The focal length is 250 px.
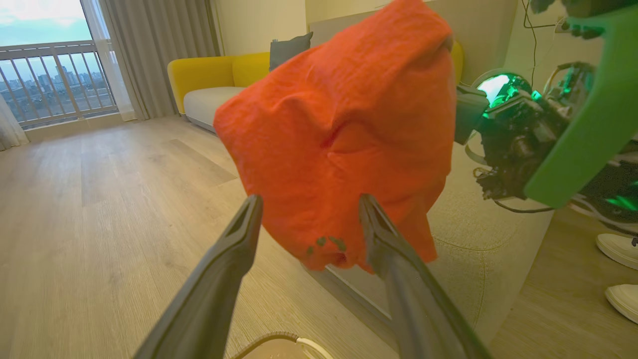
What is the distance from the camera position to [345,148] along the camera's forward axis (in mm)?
124

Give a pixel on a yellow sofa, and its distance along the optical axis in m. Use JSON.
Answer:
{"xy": [209, 75], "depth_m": 2.756}

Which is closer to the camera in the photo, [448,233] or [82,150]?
[448,233]

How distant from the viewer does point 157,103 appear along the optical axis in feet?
10.829

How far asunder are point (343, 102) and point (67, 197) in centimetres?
183.5

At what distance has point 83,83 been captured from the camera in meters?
2.819

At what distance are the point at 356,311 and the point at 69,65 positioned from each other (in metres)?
3.948

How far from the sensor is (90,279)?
756mm

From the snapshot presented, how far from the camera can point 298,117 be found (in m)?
0.127

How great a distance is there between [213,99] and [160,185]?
933 mm

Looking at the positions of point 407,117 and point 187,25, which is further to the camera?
point 187,25

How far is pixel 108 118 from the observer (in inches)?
117.40

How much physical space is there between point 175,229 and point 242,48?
294.4 centimetres

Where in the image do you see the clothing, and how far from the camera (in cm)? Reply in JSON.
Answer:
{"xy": [338, 129], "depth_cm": 12.3}

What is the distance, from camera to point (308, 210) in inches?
5.22

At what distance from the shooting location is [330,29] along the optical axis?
6.351 feet

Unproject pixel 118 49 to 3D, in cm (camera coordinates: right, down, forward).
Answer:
(-239.8, -148.3, 285.3)

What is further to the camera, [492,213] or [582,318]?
[582,318]

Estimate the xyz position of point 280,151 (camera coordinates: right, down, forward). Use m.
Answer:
(-0.019, -0.011, 0.130)
